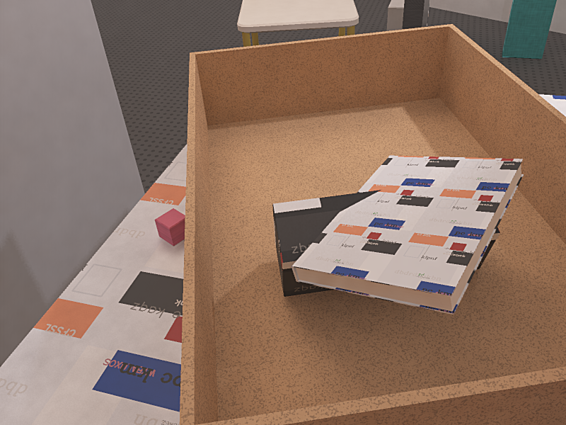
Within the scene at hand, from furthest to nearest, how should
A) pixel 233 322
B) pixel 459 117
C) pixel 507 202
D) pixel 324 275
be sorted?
pixel 459 117 > pixel 233 322 > pixel 507 202 > pixel 324 275

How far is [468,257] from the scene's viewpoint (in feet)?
1.29

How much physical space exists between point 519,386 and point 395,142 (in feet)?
1.61

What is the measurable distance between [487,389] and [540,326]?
212 millimetres

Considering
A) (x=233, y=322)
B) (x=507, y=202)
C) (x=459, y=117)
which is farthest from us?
(x=459, y=117)

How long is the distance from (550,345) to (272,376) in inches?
9.83

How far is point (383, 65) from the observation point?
803 mm

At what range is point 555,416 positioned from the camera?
32.9 centimetres

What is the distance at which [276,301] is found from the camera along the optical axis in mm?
522

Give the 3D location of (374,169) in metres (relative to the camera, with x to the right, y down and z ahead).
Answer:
(0.124, -0.058, 0.697)

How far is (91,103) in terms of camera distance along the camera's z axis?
1.03 metres

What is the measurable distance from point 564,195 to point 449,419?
34.2cm

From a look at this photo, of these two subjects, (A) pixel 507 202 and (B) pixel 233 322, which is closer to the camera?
(A) pixel 507 202

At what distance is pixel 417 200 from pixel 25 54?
0.71 metres

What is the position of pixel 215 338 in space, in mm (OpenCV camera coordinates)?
(-64, 119, 490)

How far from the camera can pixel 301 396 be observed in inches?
17.17

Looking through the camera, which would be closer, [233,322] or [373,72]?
[233,322]

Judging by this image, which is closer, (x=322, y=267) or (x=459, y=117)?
(x=322, y=267)

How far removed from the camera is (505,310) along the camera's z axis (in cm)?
49.5

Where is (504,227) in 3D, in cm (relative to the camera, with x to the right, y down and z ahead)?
(25.2, 1.7, 58.9)

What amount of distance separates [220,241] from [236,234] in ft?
0.07

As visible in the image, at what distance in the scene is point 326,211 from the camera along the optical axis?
0.50m

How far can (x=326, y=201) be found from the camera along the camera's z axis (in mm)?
511
